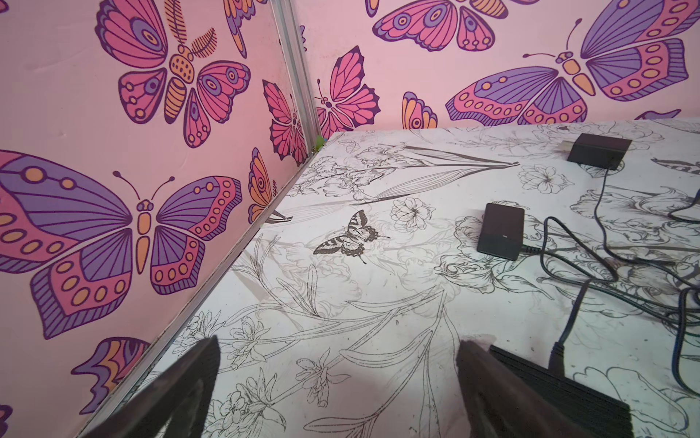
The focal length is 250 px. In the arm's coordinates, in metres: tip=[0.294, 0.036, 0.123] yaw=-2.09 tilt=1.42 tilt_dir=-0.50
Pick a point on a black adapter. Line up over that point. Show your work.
Black adapter: at (599, 151)
Spot straight below the gripper: below the image
Offset right in the image ~ 0.325 m
Offset up in the image ~ 0.240 m
Image right, in the arm's axes = (cos(yaw), sin(yaw)) = (cos(-2.09), sin(-2.09)) = (-0.496, -0.868)
Image up, in the arm's axes = (-sin(yaw), cos(yaw)) = (0.868, -0.496)
Move = offset right * image right + offset up * image up = 0.325 * (-0.496, -0.868) + 0.240 * (0.868, -0.496) = (0.047, -0.401) m
Goal = tip + move = (0.294, 0.036) + (0.047, -0.401) = (0.341, -0.365) m
Distance to move = sqrt(0.047**2 + (-0.401)**2) = 0.404 m
Already lined up (within 0.02 m)? 0.404 >= 0.02, so no
